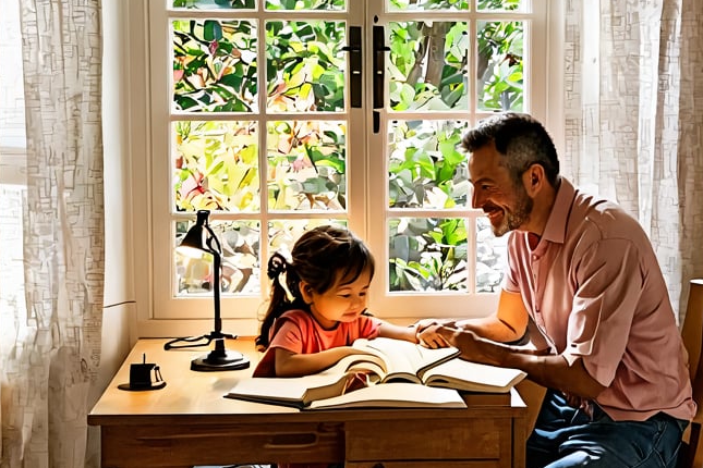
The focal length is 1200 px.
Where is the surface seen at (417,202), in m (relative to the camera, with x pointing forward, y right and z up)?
(3.41, 0.19, 0.09)

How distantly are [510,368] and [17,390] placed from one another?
4.10ft

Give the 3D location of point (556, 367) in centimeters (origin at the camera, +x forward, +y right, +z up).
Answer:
(262, 45, -30)

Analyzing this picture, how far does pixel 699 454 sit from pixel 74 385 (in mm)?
1539

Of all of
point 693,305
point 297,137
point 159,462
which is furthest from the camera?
point 297,137

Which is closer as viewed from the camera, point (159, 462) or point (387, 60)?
point (159, 462)

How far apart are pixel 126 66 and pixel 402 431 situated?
58.3 inches

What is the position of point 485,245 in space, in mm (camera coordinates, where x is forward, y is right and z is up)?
(3426, 385, -33)

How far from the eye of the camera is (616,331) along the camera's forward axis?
2593 millimetres

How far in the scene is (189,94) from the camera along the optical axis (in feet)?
11.1

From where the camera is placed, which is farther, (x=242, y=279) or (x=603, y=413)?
(x=242, y=279)

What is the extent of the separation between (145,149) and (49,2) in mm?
511

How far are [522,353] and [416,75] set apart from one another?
99cm

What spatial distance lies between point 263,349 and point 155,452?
62 cm

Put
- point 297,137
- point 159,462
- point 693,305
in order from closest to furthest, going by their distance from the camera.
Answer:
point 159,462
point 693,305
point 297,137

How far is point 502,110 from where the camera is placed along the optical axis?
11.3ft

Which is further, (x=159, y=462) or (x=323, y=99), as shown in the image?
(x=323, y=99)

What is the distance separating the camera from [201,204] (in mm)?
3413

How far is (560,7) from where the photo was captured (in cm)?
333

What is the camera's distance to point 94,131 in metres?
3.08

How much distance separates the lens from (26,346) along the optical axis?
3.06m

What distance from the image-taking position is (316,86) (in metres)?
3.39

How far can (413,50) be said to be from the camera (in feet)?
11.1
